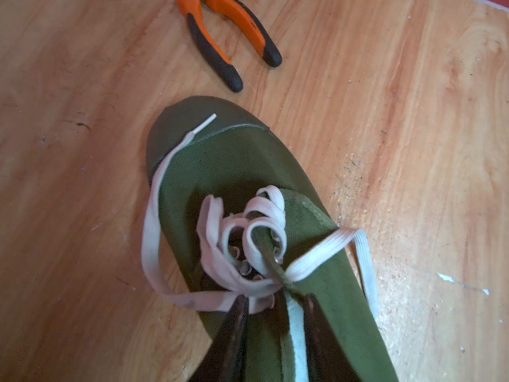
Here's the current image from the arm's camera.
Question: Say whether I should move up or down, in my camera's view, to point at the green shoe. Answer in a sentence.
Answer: Per the wrist feed, pointing the jaws at the green shoe needs a move up.

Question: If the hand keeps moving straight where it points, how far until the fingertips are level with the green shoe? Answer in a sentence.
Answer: Projected onto the approach axis, the distance from the fingertips to the green shoe comes to 2 inches.

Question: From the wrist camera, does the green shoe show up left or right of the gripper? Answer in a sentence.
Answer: Relative to my fingers, the green shoe is on my left.

